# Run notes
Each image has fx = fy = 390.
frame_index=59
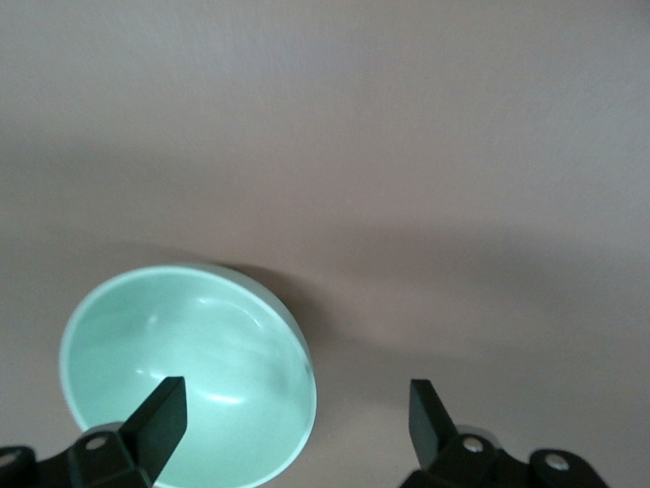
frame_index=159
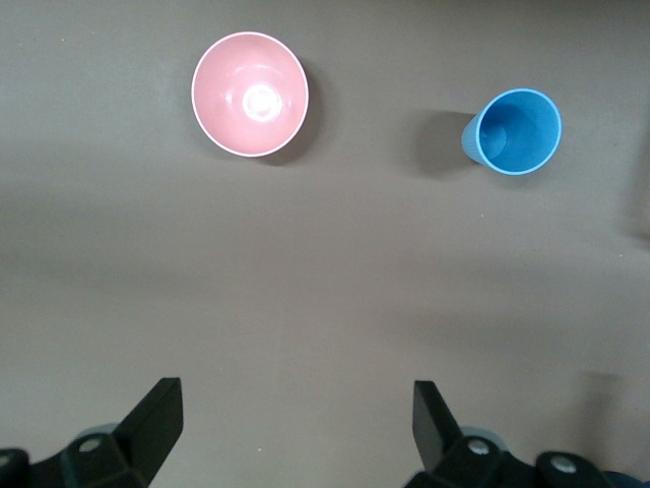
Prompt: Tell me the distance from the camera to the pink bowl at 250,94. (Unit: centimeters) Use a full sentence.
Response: The z-distance from the camera to the pink bowl at 250,94 is 49.6 cm.

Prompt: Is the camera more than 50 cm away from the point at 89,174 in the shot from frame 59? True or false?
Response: false

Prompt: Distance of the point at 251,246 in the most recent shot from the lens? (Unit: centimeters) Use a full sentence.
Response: The depth of the point at 251,246 in the most recent shot is 53.6 cm.

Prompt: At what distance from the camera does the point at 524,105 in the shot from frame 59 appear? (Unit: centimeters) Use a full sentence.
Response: The camera is separated from the point at 524,105 in the shot from frame 59 by 20.5 cm.

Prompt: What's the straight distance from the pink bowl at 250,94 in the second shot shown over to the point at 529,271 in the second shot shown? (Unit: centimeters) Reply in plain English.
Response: Straight-line distance, the pink bowl at 250,94 in the second shot shown to the point at 529,271 in the second shot shown: 43.0 cm.

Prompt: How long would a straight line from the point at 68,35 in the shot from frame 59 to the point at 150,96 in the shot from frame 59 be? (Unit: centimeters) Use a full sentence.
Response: Going straight from the point at 68,35 in the shot from frame 59 to the point at 150,96 in the shot from frame 59 covers 5.4 cm.

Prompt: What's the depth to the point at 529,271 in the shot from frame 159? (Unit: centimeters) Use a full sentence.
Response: The camera is separated from the point at 529,271 in the shot from frame 159 by 51.7 cm.

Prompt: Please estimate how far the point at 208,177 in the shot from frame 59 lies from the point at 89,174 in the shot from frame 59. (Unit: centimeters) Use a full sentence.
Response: The distance separating the point at 208,177 in the shot from frame 59 and the point at 89,174 in the shot from frame 59 is roughly 7.4 cm.

